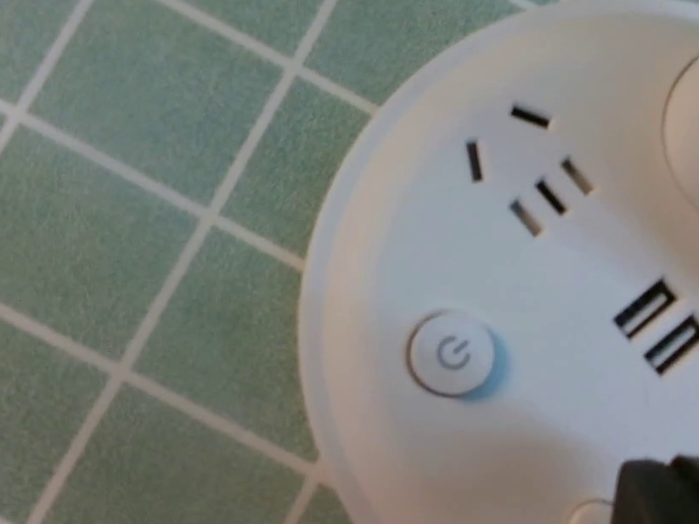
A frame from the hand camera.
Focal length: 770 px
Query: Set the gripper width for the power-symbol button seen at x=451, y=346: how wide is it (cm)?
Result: 1.6
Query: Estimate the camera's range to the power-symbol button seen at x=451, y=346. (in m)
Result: 0.138
